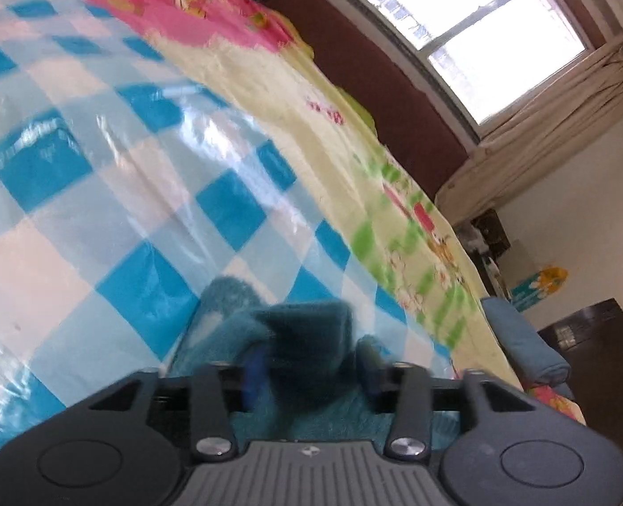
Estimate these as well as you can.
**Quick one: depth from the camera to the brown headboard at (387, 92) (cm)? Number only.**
169.5

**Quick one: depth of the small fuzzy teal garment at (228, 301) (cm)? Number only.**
18.9

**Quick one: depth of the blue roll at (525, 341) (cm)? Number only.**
79.9

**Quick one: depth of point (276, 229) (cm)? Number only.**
29.5

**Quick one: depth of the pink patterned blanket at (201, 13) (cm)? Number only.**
51.6

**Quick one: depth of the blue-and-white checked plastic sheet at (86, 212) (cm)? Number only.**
14.8

